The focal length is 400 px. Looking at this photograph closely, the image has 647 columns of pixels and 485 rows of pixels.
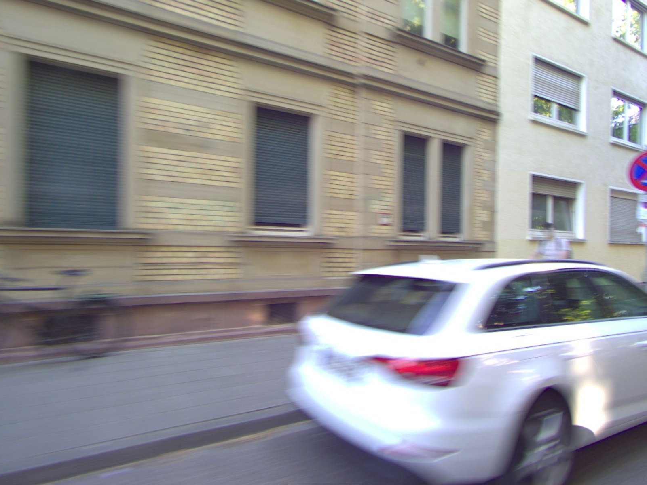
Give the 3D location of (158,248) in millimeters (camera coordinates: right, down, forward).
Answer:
(-2203, 79, 5368)

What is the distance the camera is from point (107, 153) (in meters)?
5.23

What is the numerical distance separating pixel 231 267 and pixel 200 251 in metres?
0.49

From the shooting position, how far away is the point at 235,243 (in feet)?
19.2

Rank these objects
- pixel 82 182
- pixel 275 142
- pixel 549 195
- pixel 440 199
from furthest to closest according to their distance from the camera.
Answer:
pixel 549 195 > pixel 440 199 > pixel 275 142 > pixel 82 182

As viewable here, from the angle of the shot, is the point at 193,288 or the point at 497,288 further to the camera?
the point at 193,288

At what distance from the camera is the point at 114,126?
5.22 m

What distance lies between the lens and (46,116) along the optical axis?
4882 millimetres

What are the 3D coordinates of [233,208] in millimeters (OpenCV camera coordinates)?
(-1325, -484, 5864)

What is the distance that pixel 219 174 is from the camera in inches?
229

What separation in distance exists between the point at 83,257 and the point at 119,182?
1000 mm

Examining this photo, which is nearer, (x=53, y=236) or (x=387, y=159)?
(x=53, y=236)

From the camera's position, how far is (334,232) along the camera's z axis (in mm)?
6747

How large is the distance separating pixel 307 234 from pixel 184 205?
74.7 inches

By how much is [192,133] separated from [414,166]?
416 cm

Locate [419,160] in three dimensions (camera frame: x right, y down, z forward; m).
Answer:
(1.87, -1.53, 7.70)

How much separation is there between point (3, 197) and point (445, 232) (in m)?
7.15

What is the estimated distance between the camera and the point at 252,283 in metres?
6.01

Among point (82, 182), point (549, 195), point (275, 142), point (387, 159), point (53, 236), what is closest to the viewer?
point (53, 236)

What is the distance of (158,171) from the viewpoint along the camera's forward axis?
17.7ft

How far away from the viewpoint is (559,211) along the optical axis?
10.4m

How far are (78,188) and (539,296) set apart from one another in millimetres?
5212

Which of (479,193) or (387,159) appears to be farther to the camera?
(479,193)
